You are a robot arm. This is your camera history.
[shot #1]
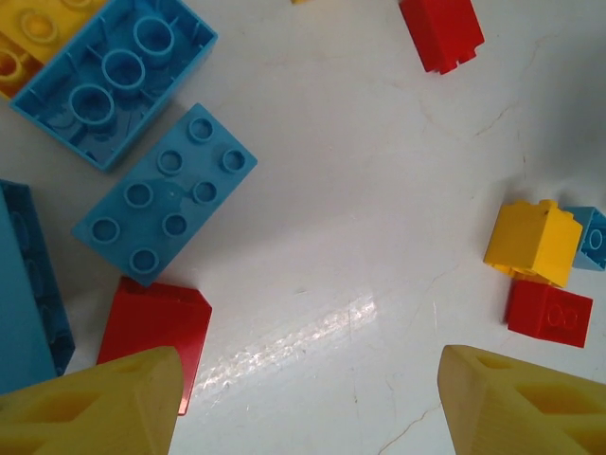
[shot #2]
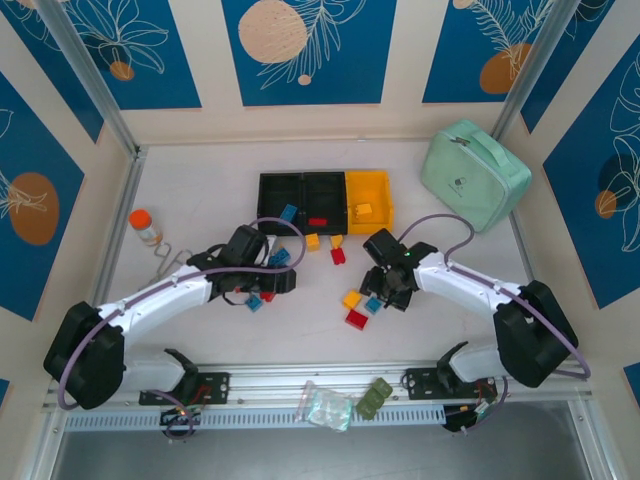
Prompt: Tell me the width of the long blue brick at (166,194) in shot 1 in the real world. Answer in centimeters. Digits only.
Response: 3.0

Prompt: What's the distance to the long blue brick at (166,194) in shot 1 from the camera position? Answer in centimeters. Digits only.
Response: 13.2

